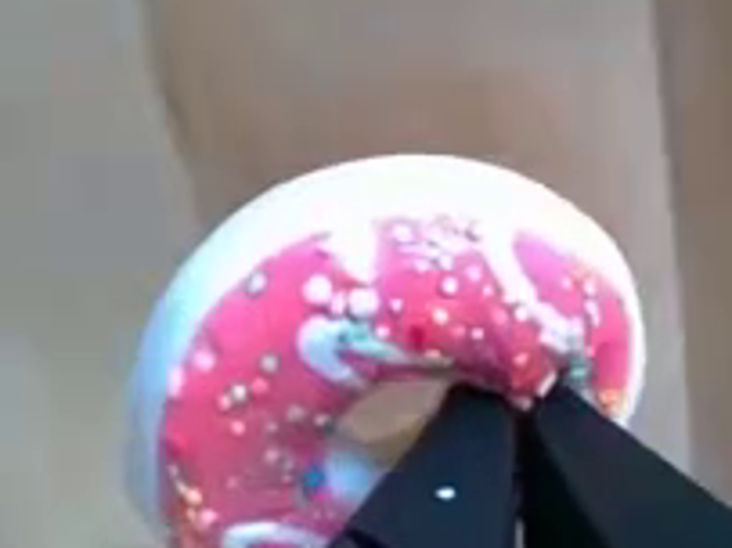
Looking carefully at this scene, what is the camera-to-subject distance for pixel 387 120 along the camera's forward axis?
12.1cm

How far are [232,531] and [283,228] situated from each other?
0.028 meters

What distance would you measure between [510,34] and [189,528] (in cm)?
5.6

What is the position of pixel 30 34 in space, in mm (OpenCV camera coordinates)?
(-37, -26, 129)

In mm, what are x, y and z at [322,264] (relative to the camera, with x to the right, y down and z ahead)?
(-4, -1, 103)

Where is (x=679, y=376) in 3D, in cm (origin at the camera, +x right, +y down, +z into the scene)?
(3.4, 1.1, 12.7)

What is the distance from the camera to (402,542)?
7.3 cm

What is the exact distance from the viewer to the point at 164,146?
132 mm

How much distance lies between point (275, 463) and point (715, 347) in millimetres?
49

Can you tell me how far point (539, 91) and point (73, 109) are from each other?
0.053 meters

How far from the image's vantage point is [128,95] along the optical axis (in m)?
0.129

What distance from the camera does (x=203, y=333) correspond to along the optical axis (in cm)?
10.6

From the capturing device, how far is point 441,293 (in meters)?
0.101

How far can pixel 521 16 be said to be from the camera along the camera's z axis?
0.111 m

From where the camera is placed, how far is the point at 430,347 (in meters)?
0.101

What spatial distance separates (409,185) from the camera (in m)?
0.107

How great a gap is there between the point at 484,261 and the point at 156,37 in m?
0.046

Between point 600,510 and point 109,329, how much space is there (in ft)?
0.282
